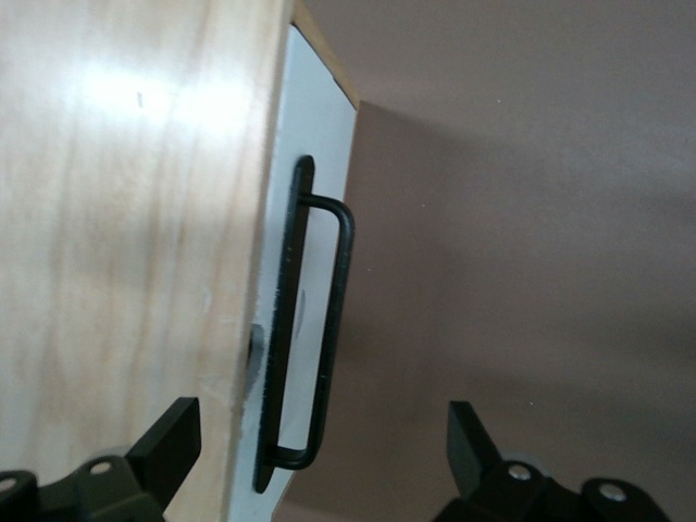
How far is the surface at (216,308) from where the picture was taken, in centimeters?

About 19.4 cm.

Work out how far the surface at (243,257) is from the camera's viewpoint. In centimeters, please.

About 18.9 cm.

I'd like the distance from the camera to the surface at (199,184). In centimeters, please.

About 18.7 cm.

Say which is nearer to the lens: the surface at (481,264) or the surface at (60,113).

The surface at (60,113).

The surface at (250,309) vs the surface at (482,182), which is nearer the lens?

The surface at (250,309).

